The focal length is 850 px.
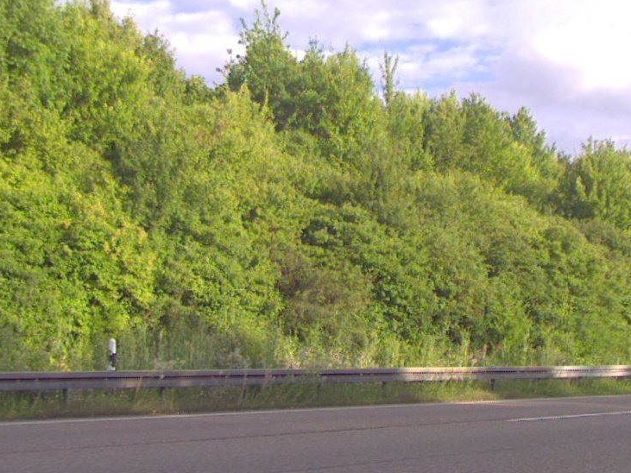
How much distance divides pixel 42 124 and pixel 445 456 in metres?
19.5

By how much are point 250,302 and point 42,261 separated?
6.25 metres

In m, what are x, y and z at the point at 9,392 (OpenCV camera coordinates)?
(-5.26, 2.55, 13.96)

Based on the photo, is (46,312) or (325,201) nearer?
(46,312)

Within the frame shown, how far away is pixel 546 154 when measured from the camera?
62.6 m

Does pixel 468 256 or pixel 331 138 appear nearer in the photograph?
pixel 468 256

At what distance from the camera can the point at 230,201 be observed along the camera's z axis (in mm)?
26932

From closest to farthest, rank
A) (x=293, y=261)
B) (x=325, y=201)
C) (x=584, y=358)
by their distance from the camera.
(x=293, y=261) → (x=325, y=201) → (x=584, y=358)

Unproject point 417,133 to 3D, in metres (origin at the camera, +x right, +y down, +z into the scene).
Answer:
(4.93, -4.86, 43.81)

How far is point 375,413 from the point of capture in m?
14.1

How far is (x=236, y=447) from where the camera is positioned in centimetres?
936

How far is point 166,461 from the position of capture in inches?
331

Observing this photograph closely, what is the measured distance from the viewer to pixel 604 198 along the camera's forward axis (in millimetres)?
45749

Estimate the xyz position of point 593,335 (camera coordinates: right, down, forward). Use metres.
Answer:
(9.98, 3.51, 32.05)

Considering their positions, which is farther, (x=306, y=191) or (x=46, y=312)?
(x=306, y=191)

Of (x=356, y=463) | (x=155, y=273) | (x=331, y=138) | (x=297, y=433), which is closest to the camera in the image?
(x=356, y=463)

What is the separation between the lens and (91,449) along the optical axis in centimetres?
902

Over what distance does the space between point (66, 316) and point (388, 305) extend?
10736 mm

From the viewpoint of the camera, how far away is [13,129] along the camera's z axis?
27635 mm

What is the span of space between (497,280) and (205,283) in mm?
11010

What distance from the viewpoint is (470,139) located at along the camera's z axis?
48720 mm

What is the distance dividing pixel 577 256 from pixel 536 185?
17694 mm

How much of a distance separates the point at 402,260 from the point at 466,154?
82.4 ft
